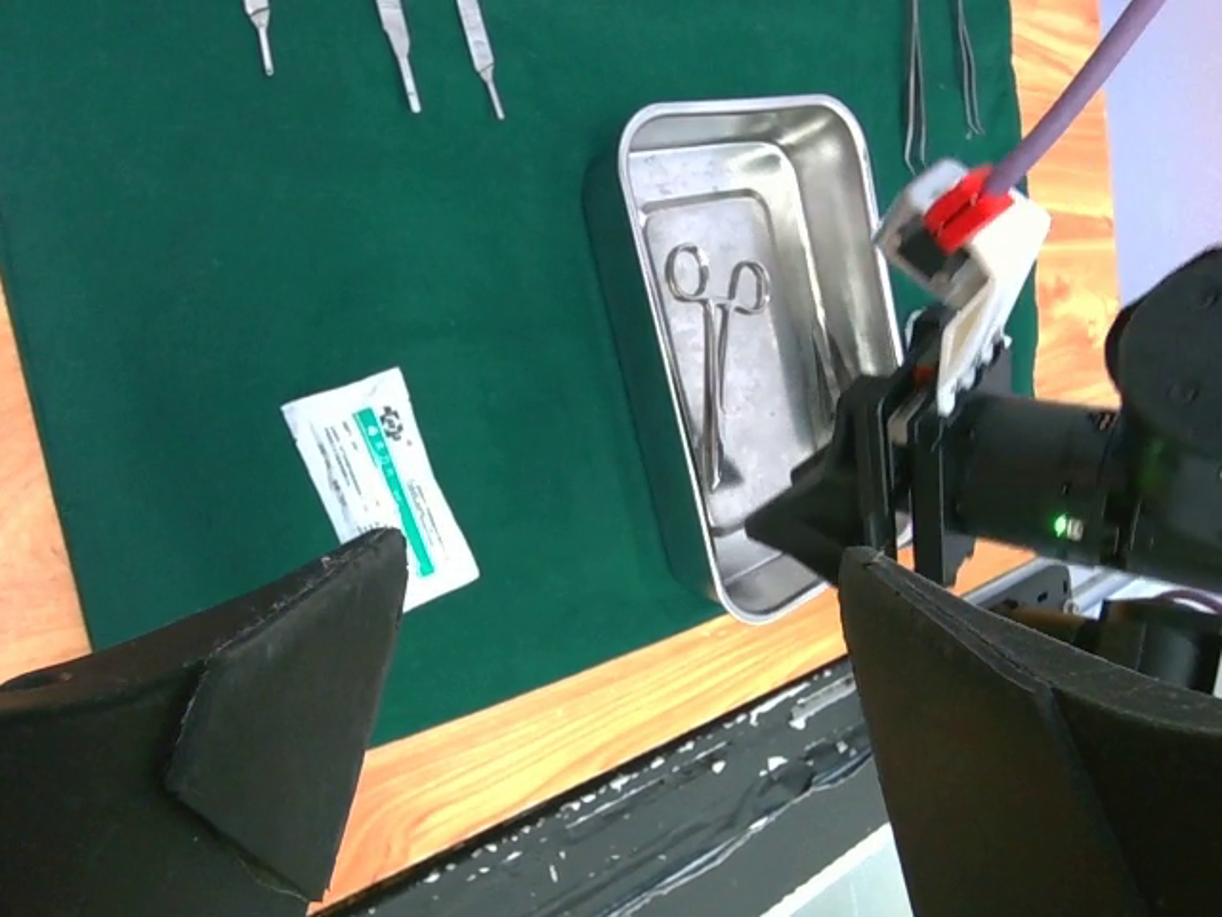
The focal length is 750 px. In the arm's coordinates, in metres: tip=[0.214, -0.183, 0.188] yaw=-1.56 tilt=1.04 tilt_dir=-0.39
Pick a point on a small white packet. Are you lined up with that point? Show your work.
Small white packet: pixel (354, 430)
Going straight down, the gripper lands at: (380, 524)
Offset right in the picture ≈ -0.013 m
Offset up in the picture ≈ 0.036 m
Picture right, in the arm's axes = (cos(yaw), sin(yaw)) = (cos(-1.56), sin(-1.56)) = (0.011, -1.000)
Picture up, in the arm's axes = (-sin(yaw), cos(yaw)) = (1.000, 0.011)
Move = offset right * picture right + offset up * picture up = -0.013 * (0.011, -1.000) + 0.036 * (1.000, 0.011) = (0.036, 0.013) m
Target = tip + move = (0.214, -0.183) + (0.036, 0.013) = (0.250, -0.170) m
Length of the move = sqrt(0.036^2 + 0.013^2) = 0.038 m
Lined up (within 0.02 m)? 0.038 >= 0.02, so no
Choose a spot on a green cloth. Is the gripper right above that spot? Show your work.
Green cloth: pixel (235, 243)
Going straight down, the gripper lands at: (380, 524)
Offset right in the picture ≈ -0.057 m
Offset up in the picture ≈ 0.101 m
Picture right, in the arm's axes = (cos(yaw), sin(yaw)) = (cos(-1.56), sin(-1.56)) = (0.011, -1.000)
Picture up, in the arm's axes = (-sin(yaw), cos(yaw)) = (1.000, 0.011)
Move = offset right * picture right + offset up * picture up = -0.057 * (0.011, -1.000) + 0.101 * (1.000, 0.011) = (0.100, 0.058) m
Target = tip + move = (0.214, -0.183) + (0.100, 0.058) = (0.314, -0.125) m
Length of the move = sqrt(0.100^2 + 0.058^2) = 0.116 m
Lined up (within 0.02 m)? 0.116 >= 0.02, so no
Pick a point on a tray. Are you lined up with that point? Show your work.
Tray: pixel (753, 180)
Going straight down, the gripper lands at: (380, 524)
Offset right in the picture ≈ 0.190 m
Offset up in the picture ≈ 0.186 m
Picture right, in the arm's axes = (cos(yaw), sin(yaw)) = (cos(-1.56), sin(-1.56)) = (0.011, -1.000)
Picture up, in the arm's axes = (-sin(yaw), cos(yaw)) = (1.000, 0.011)
Move = offset right * picture right + offset up * picture up = 0.190 * (0.011, -1.000) + 0.186 * (1.000, 0.011) = (0.188, -0.188) m
Target = tip + move = (0.214, -0.183) + (0.188, -0.188) = (0.402, -0.371) m
Length of the move = sqrt(0.188^2 + (-0.188)^2) = 0.266 m
Lined up (within 0.02 m)? 0.266 >= 0.02, so no
